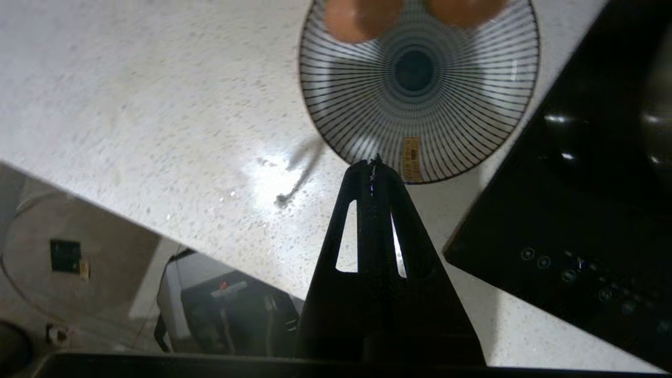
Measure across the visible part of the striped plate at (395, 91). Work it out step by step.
True span ≈ 17.8 cm
Endpoints: (301, 91), (533, 91)
Span in pixels = 533 − 301 = 232 px
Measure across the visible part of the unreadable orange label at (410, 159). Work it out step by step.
True span ≈ 3.7 cm
Endpoints: (410, 137), (412, 182)
Span in pixels = √((412 − 410)² + (182 − 137)²) = 45 px
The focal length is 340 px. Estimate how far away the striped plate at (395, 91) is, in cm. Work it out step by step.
Depth = focal length × true span / span in pixels = 340 × 17.8 / 232 = 26.1 cm
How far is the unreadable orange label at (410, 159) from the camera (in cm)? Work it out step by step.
Depth = focal length × true span / span in pixels = 340 × 3.7 / 45 = 28.0 cm
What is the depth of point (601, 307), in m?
0.317
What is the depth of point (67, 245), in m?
1.161
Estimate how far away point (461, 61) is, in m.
0.272
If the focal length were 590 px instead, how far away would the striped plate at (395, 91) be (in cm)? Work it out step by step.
Depth = focal length × true span / span in pixels = 590 × 17.8 / 232 = 45.3 cm
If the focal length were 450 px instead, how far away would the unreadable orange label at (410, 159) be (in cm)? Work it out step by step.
Depth = focal length × true span / span in pixels = 450 × 3.7 / 45 = 37.0 cm
